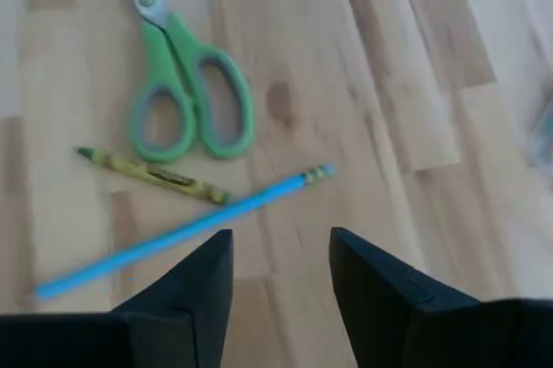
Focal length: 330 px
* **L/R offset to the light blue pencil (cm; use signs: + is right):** -4.8
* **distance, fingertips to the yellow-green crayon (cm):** 10.6
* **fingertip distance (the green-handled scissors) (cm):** 13.3
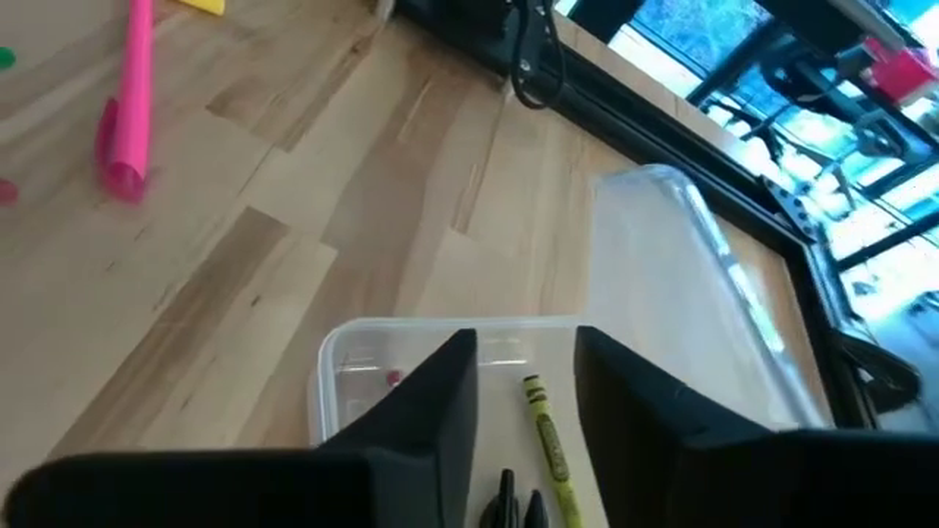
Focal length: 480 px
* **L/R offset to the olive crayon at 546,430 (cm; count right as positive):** +2.0
